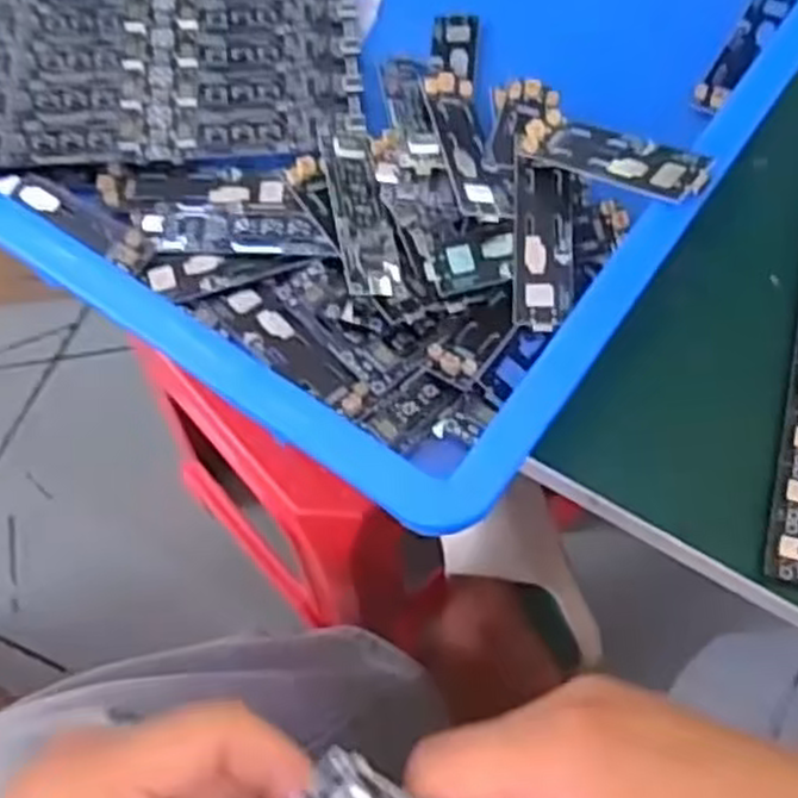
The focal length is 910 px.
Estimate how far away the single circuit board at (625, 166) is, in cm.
36.0
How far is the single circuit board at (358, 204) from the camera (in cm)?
38.5
